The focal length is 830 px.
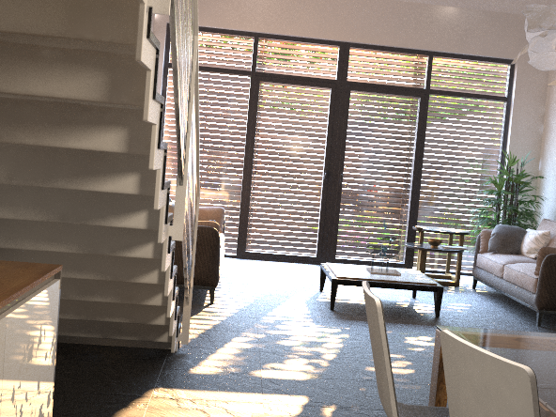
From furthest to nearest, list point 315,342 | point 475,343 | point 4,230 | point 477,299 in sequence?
point 477,299 > point 315,342 > point 4,230 > point 475,343

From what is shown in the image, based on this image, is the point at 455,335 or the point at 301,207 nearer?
the point at 455,335

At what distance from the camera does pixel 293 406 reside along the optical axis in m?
4.52

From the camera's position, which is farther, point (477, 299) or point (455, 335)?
point (477, 299)

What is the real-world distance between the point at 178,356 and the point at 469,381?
3.59 metres

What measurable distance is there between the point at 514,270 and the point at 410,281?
4.29 ft

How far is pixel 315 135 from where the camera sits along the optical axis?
10870 mm

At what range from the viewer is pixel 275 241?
35.9 feet

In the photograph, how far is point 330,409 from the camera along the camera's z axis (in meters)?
4.52

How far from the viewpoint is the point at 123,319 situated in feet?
16.4

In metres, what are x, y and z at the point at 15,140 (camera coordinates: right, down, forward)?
(-0.98, -0.25, 3.18)

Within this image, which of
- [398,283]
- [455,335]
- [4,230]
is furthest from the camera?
[398,283]

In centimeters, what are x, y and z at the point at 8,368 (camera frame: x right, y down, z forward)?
(-76, 45, 241)

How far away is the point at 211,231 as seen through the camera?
7366 mm

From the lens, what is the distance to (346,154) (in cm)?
1090

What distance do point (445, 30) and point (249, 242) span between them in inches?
148

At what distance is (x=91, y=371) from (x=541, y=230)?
6073mm

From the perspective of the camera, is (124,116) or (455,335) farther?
(124,116)

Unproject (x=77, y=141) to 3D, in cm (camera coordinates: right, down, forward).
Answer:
(-75, -25, 319)

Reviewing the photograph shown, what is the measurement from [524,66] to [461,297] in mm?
3549

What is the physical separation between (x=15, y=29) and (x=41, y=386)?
3.86 ft

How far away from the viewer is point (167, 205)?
3832mm

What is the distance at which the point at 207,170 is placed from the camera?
1084cm
